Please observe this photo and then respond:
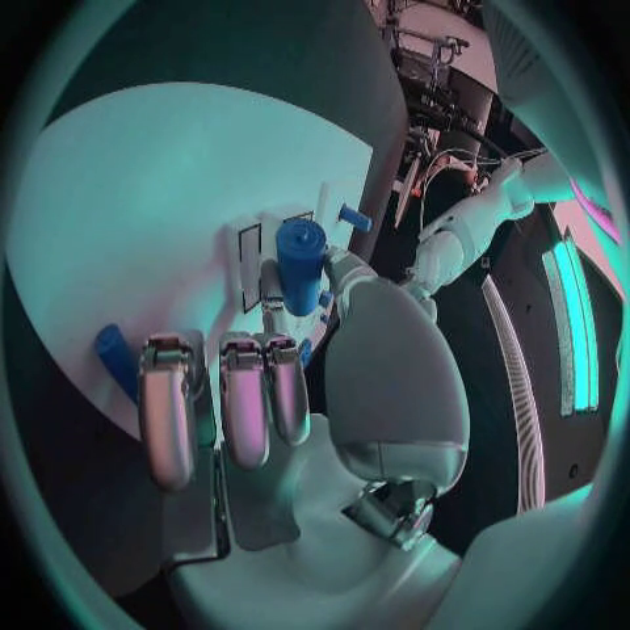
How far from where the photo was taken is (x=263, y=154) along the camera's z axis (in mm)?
95

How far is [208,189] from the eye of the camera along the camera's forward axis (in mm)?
77

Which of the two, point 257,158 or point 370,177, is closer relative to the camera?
point 257,158

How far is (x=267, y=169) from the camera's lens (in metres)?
0.104

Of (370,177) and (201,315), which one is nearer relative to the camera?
(201,315)

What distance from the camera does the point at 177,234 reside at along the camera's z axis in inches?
2.86

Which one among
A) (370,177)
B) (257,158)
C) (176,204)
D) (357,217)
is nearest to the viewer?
(176,204)

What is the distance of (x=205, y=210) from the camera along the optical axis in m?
0.081

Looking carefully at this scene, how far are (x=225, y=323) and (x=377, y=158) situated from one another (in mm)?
360

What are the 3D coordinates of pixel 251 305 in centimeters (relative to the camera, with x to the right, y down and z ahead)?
(-4.7, -0.6, 13.5)

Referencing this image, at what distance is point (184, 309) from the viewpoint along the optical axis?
0.094 m

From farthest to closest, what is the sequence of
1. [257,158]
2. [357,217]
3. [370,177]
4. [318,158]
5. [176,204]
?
[370,177] > [357,217] > [318,158] > [257,158] > [176,204]

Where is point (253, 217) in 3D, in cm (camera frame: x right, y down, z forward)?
(-4.0, -5.5, 11.4)

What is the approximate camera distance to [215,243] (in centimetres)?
9.7

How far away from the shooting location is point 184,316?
0.096 m

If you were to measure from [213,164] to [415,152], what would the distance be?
1.698m

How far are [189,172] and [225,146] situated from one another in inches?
0.92

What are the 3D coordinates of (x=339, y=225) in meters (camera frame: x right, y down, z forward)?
(0.043, -0.106, 0.245)

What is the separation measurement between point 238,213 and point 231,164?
26mm

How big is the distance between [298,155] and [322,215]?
73 mm

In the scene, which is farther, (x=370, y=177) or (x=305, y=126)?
(x=370, y=177)

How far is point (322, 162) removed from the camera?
151 mm

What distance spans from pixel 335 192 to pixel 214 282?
0.168 metres
